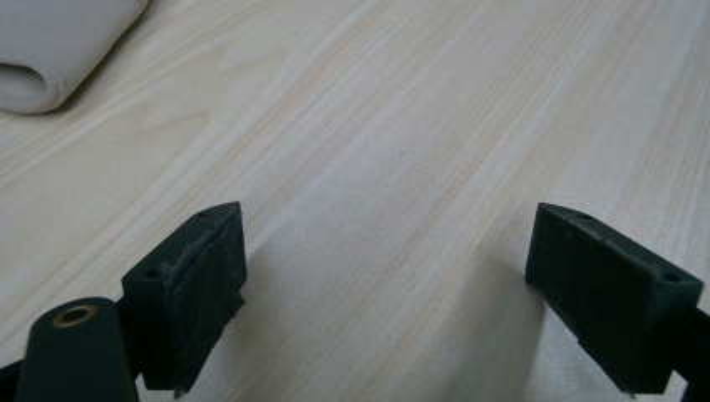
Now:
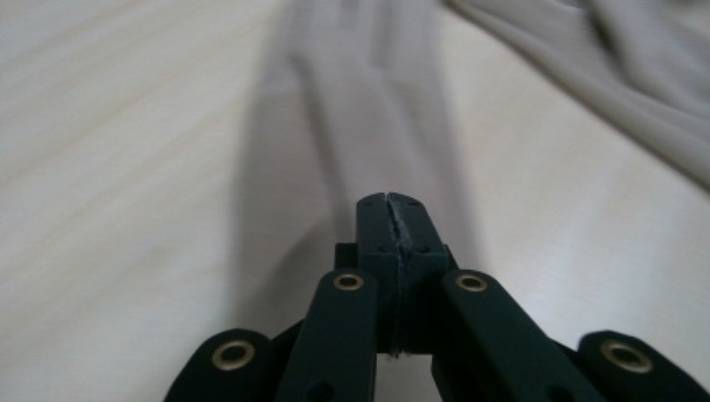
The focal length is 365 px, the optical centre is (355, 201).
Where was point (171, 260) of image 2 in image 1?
[153, 113]
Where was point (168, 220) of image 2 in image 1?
[151, 83]
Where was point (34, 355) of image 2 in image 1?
[22, 191]
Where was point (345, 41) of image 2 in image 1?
out of view
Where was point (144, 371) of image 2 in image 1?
[124, 201]
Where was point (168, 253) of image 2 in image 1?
[150, 108]
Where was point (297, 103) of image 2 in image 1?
out of view
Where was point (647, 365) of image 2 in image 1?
on the gripper
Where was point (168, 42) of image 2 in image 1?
out of view
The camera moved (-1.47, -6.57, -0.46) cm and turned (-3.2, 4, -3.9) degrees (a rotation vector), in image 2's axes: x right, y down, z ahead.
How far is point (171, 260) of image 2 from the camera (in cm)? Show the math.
Same point in image 1: (153, 113)
Lens distortion: small
Corrected for the turn = (153, 113) rotated by (3.2, -4, 3.9) degrees = (122, 71)
Parallax in y = 71 - 260 = -189 px
Pixels from centre = 71 - 201 = -130 px
Depth = (focal length × move down - pixels from centre × move ahead) / parallax = (365 × (-6.57) - (-130) × (-0.46)) / (-189) = (-2398.05 - 59.8) / (-189) = -2457.85 / (-189) = 13.0 cm
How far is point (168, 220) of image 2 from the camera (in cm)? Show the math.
Same point in image 1: (151, 83)
Lens distortion: small
Corrected for the turn = (151, 83) rotated by (3.2, -4, 3.9) degrees = (121, 39)
Parallax in y = 39 - 220 = -181 px
Pixels from centre = 39 - 201 = -162 px
Depth = (focal length × move down - pixels from centre × move ahead) / parallax = (365 × (-6.57) - (-162) × (-0.46)) / (-181) = (-2398.05 - 74.52) / (-181) = -2472.57 / (-181) = 13.7 cm
